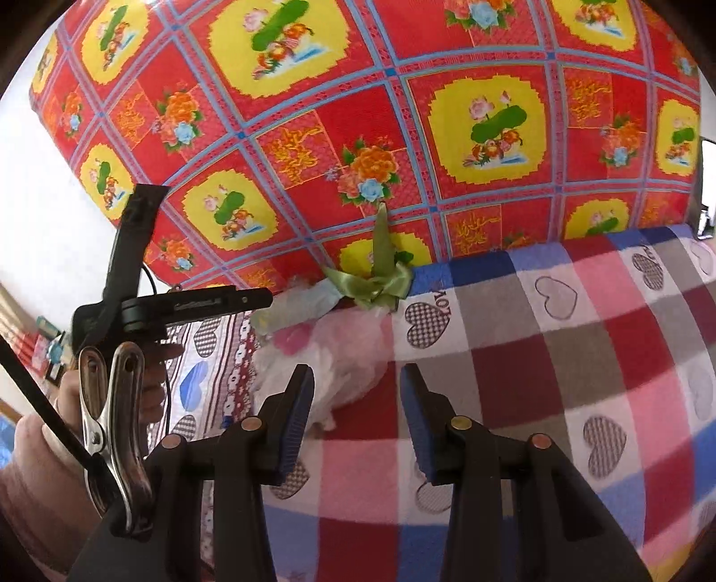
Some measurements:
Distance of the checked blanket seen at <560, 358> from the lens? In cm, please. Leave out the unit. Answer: 19.9
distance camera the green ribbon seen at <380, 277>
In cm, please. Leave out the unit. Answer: 32.3
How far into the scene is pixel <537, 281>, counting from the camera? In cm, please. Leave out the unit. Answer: 25.3
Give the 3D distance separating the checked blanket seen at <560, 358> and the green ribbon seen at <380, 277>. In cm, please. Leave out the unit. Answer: 21.7
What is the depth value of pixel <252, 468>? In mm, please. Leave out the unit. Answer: 61
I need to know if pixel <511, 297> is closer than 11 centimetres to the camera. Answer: No
